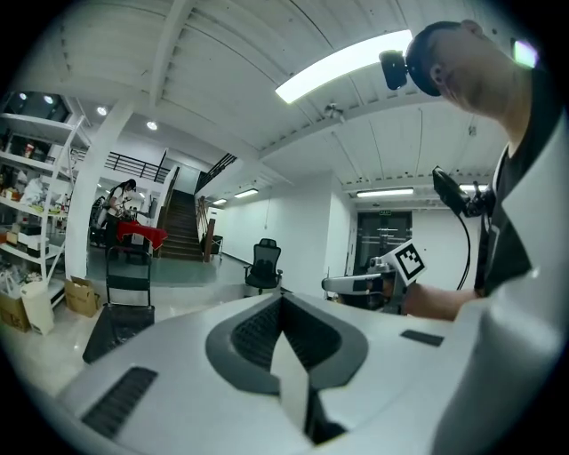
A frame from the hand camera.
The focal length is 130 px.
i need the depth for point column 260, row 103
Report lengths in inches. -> 54.1in
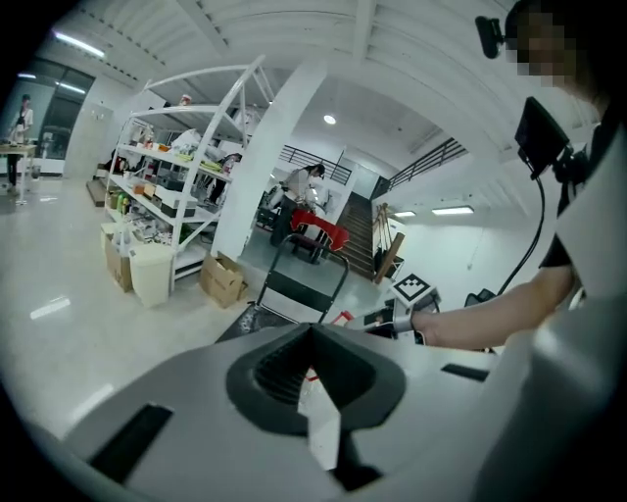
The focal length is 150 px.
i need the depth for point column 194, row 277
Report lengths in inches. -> 49.4in
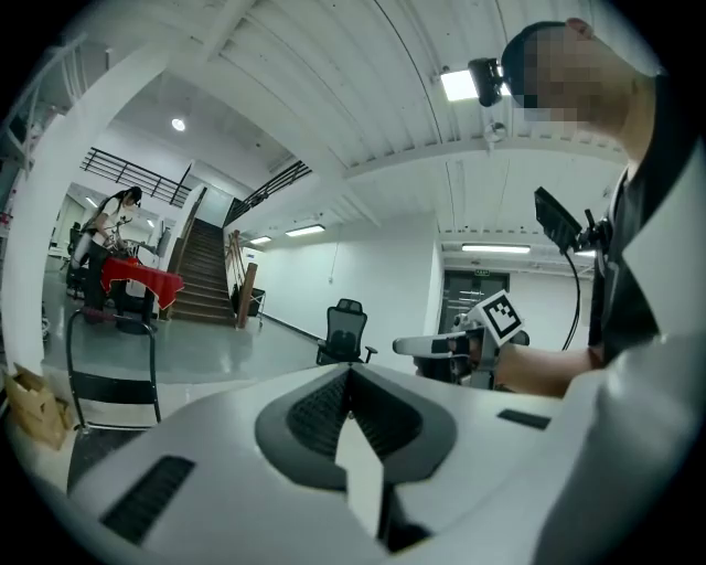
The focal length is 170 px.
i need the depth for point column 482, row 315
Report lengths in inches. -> 7.7in
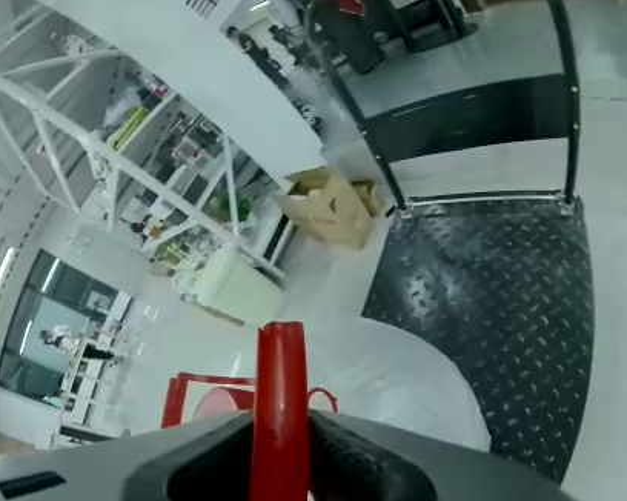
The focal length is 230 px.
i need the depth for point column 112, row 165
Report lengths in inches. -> 29.4in
